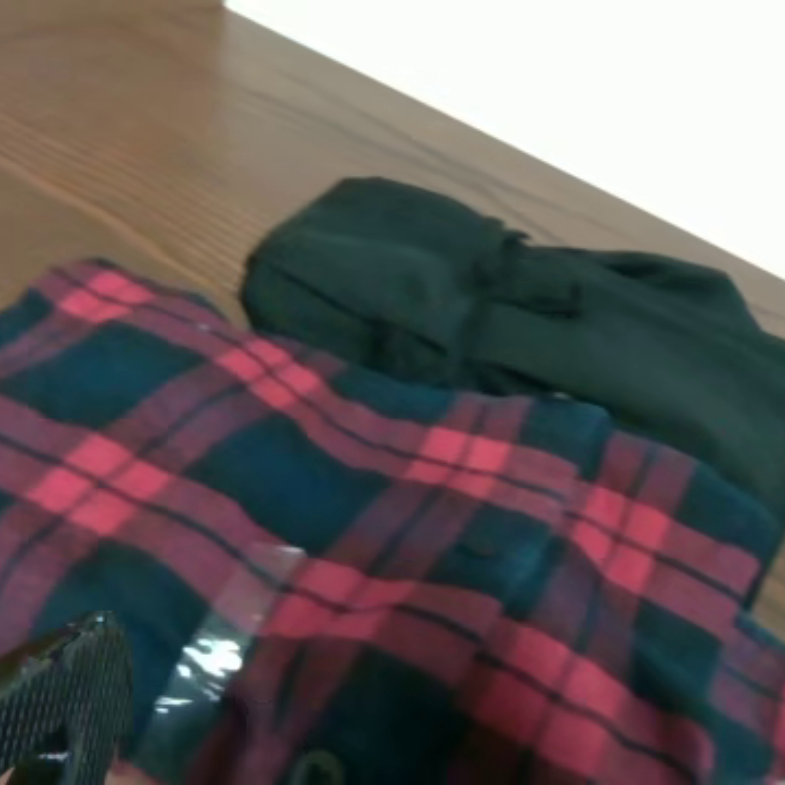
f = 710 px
[request] distance gripper fingertips→the black garment at (395, 280)?
A) 38.6cm B) 62.7cm C) 23.7cm D) 101.9cm
[reply] C
